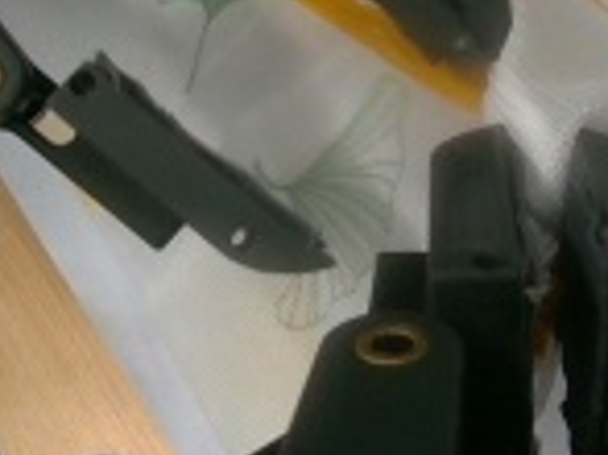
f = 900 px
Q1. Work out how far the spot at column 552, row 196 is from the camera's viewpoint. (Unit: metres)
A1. 0.100 m

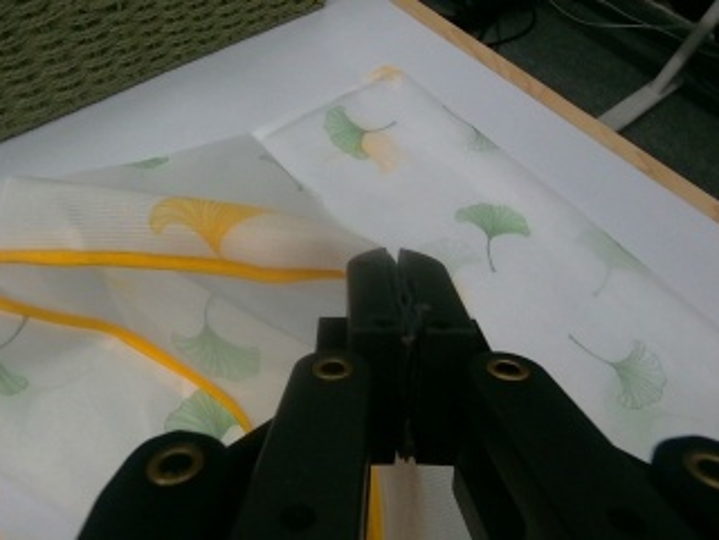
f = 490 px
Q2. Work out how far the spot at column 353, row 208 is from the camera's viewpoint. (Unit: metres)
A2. 0.358 m

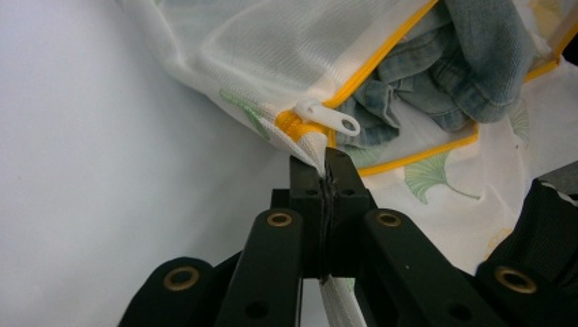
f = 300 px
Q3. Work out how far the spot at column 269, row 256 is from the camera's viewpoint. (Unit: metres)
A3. 0.061 m

